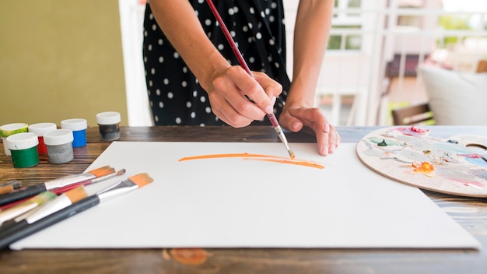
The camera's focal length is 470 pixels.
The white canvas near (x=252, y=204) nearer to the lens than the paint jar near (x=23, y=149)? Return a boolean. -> True
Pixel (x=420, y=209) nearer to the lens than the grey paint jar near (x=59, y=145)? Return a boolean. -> True
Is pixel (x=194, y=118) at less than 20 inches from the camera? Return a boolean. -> False
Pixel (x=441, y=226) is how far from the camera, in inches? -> Roughly 17.5 inches.
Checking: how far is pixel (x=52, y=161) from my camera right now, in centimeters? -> Roughly 58.3 centimeters.
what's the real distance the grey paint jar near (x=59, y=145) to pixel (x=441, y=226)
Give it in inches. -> Roughly 17.4 inches.
